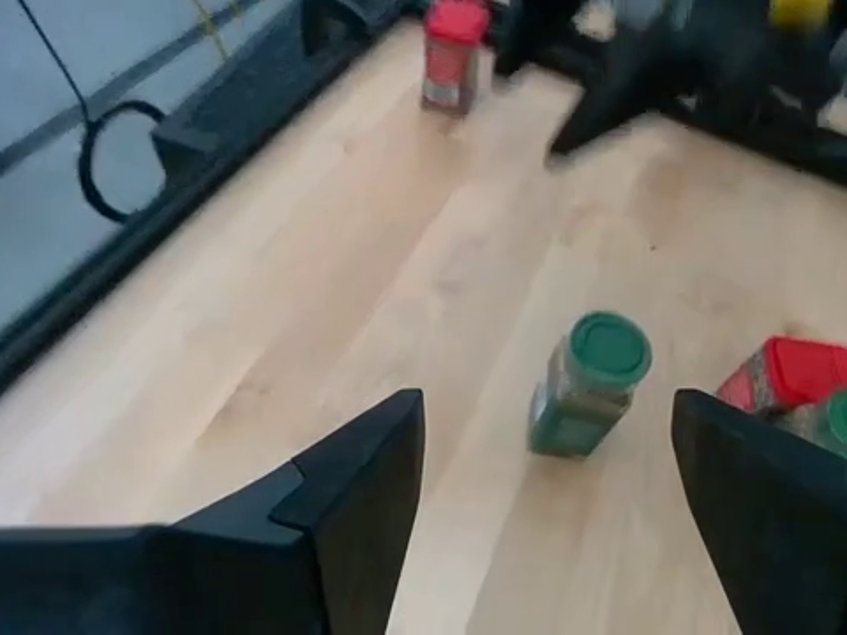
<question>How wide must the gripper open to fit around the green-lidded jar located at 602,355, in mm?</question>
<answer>48 mm</answer>
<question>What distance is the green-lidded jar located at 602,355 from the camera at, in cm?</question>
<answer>29.1 cm</answer>
